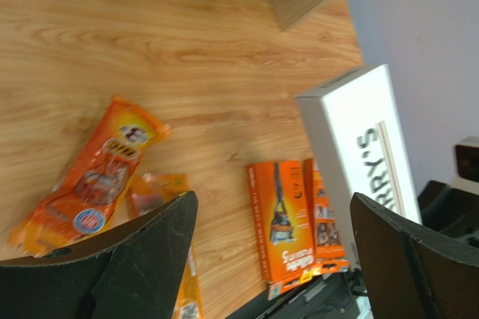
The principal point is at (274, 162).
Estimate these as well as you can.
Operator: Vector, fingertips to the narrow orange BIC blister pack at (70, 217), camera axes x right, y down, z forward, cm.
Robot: [-19.0, 3.3, 11.6]
